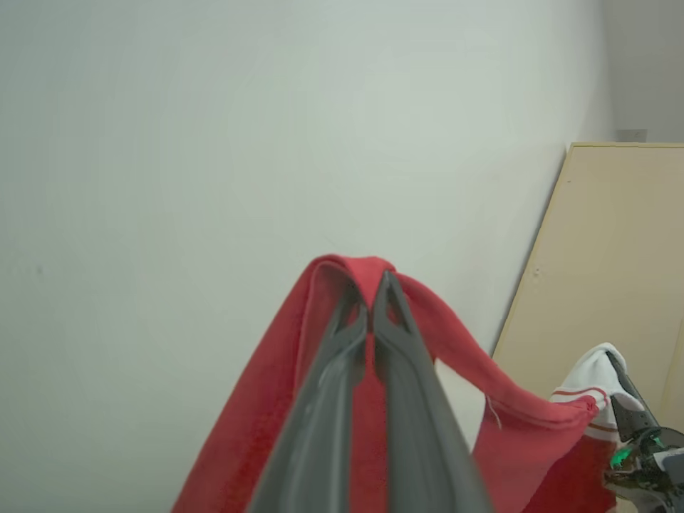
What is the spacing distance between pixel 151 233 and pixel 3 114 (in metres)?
0.213

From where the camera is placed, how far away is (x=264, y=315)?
670mm

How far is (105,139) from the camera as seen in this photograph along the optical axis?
467 mm

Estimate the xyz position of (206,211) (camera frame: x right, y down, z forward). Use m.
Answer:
(-0.218, -0.072, 0.571)

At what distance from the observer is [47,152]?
431 millimetres

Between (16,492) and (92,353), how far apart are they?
200 millimetres

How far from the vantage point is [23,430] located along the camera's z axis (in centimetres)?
45.5

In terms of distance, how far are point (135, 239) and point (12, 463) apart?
0.327m

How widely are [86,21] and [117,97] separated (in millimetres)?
98

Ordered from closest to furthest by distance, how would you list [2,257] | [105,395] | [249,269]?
[2,257], [105,395], [249,269]

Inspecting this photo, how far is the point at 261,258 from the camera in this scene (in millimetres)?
648

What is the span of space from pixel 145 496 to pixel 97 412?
18.0 cm

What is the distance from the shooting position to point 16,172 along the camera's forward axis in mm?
415

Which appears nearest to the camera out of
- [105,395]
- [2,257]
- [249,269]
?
[2,257]

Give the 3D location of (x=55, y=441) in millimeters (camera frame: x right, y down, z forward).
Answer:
(-390, 253, 481)

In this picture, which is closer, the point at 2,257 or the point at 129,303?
the point at 2,257

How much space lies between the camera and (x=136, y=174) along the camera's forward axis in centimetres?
49.9

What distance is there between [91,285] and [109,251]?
5.1 centimetres

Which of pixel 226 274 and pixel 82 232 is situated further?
pixel 226 274

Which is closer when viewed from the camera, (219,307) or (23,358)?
(23,358)

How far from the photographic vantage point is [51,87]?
421mm

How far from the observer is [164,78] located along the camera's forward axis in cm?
44.8

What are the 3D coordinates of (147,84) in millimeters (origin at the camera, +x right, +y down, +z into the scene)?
(-254, -224, 453)
